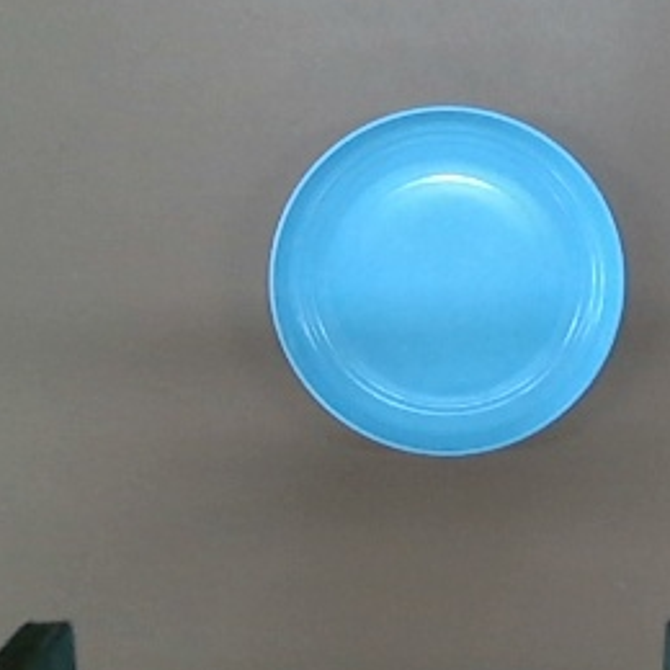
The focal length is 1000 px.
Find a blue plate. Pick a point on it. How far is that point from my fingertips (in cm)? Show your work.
Where the fingertips would meet: at (373, 644), depth ≈ 16.4 cm
Blue plate: at (447, 253), depth ≈ 57.5 cm
Forward = object depth − fingertip depth = 57.5 − 16.4 = 41.1 cm
Right of the fingertips ≈ 1.7 cm
Down from the fingertips ≈ -6.9 cm
Distance = √(forward² + right² + down²) = √(41.1² + 1.7² + (-6.9)²) = 41.7 cm
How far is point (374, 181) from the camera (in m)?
0.57
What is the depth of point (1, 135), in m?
0.57
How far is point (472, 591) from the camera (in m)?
0.61
